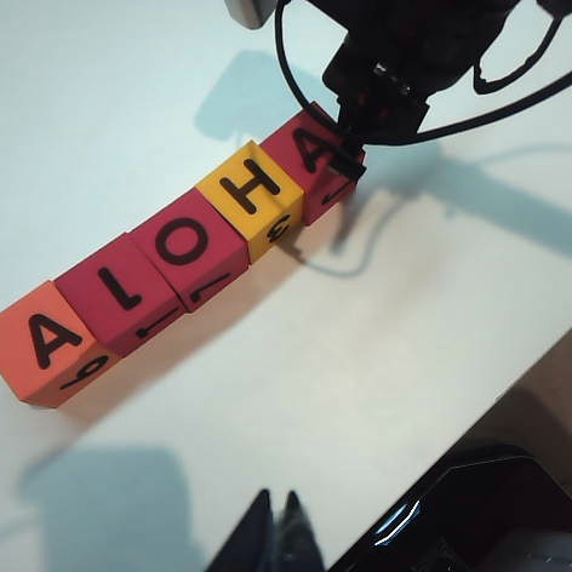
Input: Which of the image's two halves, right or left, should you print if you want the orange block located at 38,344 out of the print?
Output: right
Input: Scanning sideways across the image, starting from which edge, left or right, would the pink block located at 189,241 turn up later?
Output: right
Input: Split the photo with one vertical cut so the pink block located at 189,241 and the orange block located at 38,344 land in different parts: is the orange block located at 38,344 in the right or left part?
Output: left
